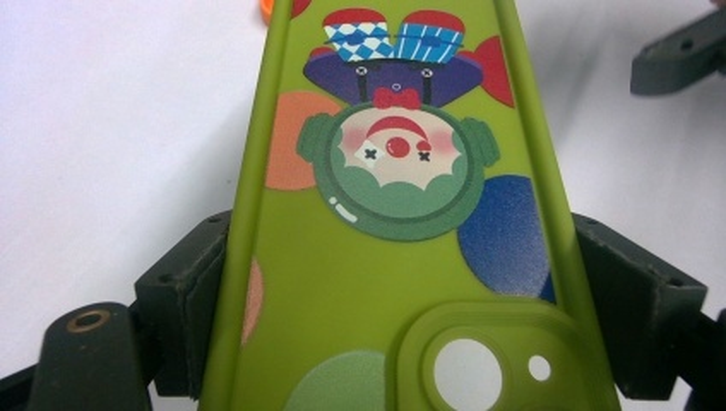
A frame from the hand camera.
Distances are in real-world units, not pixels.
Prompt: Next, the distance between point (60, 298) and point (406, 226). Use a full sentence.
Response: A straight line from point (60, 298) to point (406, 226) would be 16.4 centimeters long.

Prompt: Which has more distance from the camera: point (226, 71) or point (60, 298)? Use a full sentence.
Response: Depth comparison of point (60, 298) and point (226, 71): the farther is point (226, 71).

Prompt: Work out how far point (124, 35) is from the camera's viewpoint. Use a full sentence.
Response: The depth of point (124, 35) is 21.8 centimeters.

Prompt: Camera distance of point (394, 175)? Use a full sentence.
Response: The camera is separated from point (394, 175) by 8.1 centimeters.

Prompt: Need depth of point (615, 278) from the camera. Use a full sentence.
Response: The z-distance from the camera to point (615, 278) is 6.6 centimeters.

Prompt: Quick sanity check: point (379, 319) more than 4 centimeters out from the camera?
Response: yes

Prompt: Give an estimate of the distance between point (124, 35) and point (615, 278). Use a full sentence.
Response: As the crow flies, point (124, 35) to point (615, 278) is 26.7 centimeters.

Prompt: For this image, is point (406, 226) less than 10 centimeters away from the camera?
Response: yes

